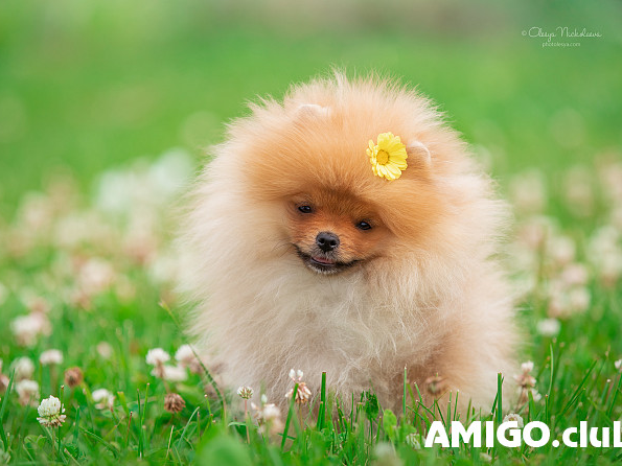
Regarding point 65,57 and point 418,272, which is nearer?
point 418,272

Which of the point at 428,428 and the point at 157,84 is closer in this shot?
the point at 428,428

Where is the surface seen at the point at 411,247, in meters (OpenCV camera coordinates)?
(0.33, 0.05, 2.46)

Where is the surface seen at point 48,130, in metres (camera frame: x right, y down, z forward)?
(-3.31, -1.30, 9.24)

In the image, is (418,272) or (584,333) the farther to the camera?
(584,333)

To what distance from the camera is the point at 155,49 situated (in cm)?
1248

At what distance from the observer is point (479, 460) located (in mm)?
2340

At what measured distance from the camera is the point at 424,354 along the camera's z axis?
2.54m

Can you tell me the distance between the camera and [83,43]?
12662mm

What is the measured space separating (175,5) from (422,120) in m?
12.0

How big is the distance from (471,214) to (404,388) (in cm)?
64

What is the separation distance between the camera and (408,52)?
10789 millimetres

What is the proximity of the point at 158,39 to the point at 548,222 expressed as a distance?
9609 millimetres

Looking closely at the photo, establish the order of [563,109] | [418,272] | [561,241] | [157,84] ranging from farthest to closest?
[157,84]
[563,109]
[561,241]
[418,272]

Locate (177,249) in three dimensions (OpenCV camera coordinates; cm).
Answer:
(-57, 7, 312)

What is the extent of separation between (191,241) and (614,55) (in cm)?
851

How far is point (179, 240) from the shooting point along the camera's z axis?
2.97m

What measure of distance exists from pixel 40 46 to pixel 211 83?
12.5 feet

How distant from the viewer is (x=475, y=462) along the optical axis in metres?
2.32

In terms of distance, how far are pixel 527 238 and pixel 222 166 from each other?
267 cm

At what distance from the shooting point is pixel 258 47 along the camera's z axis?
11.9 m

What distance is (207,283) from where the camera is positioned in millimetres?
2754

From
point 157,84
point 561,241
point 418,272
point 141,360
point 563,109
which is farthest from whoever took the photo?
point 157,84
